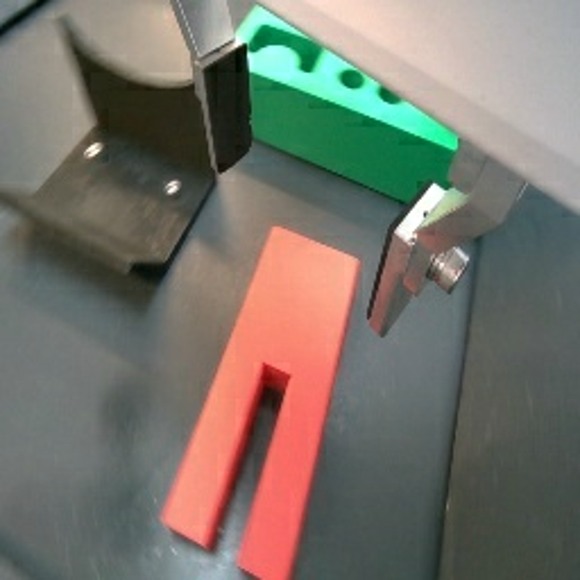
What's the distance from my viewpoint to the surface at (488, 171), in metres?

0.083m

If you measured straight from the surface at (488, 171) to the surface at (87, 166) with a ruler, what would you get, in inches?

11.6in

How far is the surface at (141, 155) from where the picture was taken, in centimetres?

29.4cm

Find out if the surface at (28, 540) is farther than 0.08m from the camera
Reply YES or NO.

YES

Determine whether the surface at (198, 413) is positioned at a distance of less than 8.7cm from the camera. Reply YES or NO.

NO

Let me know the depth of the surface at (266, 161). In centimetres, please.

30.8cm

